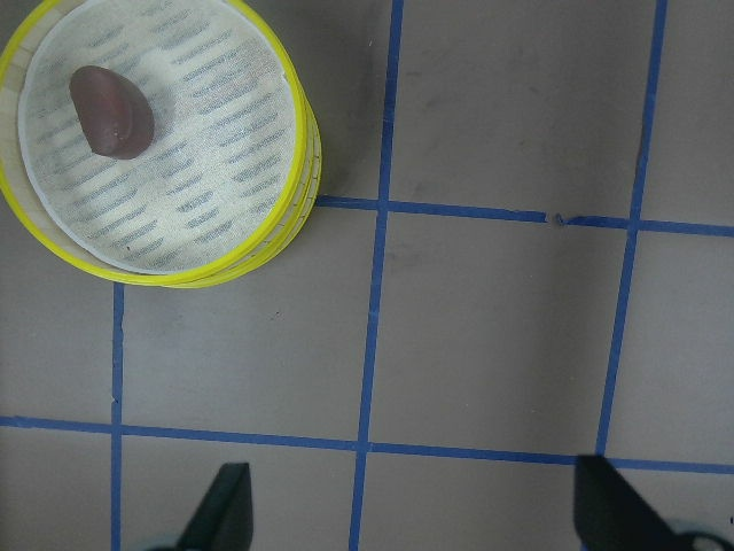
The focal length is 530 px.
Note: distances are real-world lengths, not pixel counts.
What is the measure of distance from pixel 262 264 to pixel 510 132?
0.256 m

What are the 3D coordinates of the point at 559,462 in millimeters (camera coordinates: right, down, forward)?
(187, 191, 533)

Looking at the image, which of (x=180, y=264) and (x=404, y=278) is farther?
(x=404, y=278)

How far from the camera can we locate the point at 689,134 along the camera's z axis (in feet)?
1.603

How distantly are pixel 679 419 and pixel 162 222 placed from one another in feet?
1.699

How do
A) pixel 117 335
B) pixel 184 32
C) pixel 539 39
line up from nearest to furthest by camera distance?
pixel 184 32 → pixel 539 39 → pixel 117 335

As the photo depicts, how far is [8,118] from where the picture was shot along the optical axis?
1.252 feet

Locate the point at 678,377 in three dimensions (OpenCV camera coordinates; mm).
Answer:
(301, 104, 522)

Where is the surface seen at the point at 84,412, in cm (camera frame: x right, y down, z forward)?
(-28.6, 13.9, 52.3)

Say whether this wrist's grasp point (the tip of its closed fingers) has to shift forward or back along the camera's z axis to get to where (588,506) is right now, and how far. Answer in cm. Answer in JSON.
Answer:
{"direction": "back", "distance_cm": 2.4}

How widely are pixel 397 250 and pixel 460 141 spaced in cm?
11.6

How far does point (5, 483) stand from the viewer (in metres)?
0.533

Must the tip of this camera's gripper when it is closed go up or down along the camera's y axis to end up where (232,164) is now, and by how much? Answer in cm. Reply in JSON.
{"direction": "up", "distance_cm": 14.1}

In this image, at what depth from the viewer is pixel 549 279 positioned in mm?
507

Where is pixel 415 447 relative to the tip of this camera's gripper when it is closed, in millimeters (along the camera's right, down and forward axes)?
(31, 115, 370)

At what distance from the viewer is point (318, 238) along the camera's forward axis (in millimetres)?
500

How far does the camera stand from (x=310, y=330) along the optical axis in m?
0.512

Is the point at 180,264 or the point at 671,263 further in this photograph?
the point at 671,263

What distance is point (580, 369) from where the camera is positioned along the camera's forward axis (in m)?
0.520

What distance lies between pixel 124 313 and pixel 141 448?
137 mm

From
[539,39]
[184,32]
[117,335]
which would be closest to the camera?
[184,32]

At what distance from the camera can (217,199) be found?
404 mm

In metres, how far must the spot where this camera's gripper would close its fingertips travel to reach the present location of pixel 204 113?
0.329

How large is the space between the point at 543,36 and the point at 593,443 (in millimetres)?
394

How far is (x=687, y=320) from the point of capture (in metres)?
0.514

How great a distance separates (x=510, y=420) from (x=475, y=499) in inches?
3.57

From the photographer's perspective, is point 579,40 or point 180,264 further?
point 579,40
